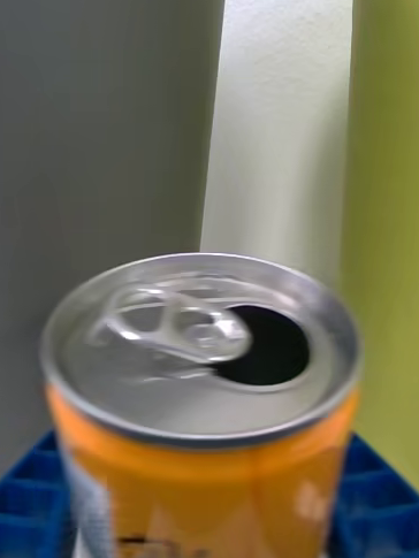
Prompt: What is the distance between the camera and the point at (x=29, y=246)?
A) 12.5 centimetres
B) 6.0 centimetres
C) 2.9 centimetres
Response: A)

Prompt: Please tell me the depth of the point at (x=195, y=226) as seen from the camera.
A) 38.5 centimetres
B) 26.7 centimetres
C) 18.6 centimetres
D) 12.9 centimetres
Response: C)

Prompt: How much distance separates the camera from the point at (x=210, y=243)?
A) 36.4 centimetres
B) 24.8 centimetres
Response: A)

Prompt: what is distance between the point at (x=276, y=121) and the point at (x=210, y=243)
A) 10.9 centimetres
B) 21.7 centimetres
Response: A)

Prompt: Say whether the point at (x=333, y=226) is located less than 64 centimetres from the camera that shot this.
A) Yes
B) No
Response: A)

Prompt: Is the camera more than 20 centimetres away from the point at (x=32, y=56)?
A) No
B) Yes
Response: A)

